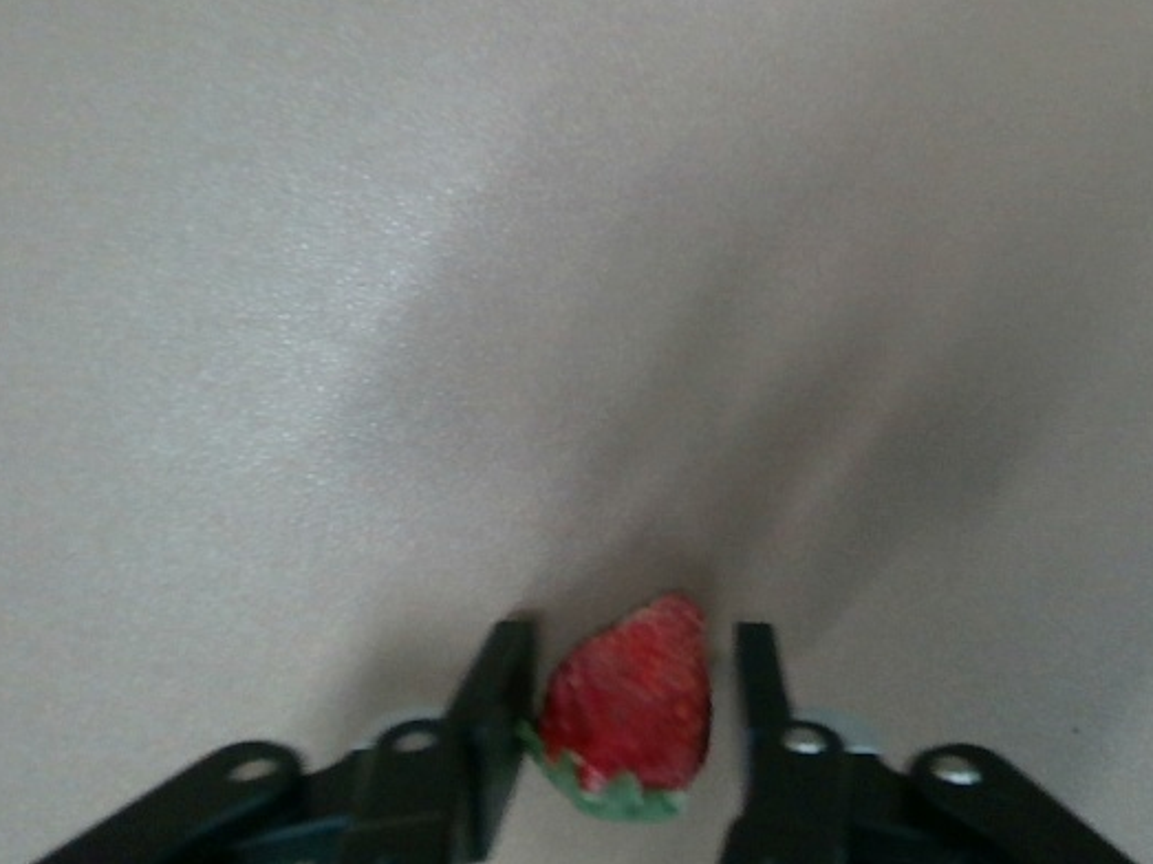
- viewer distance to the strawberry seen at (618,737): 13.1cm.
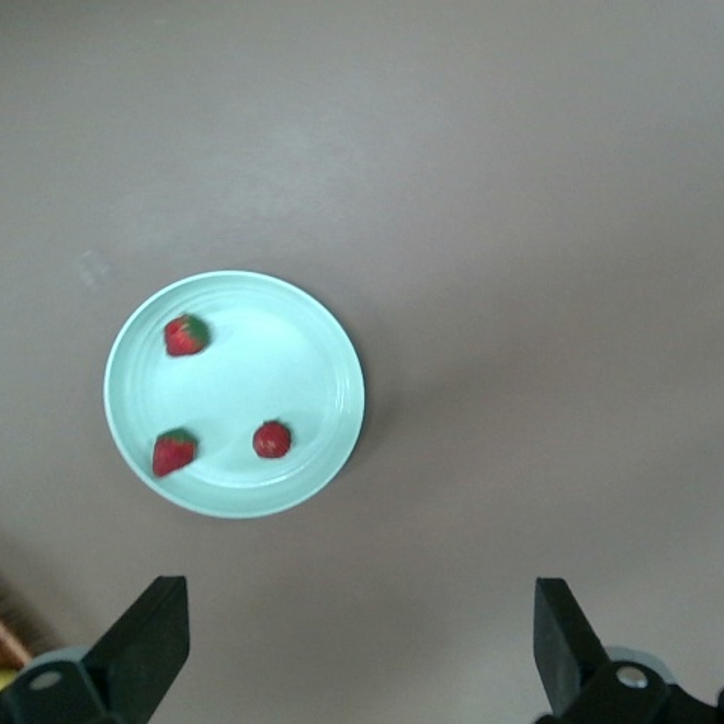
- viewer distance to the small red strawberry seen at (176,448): 46.0cm.
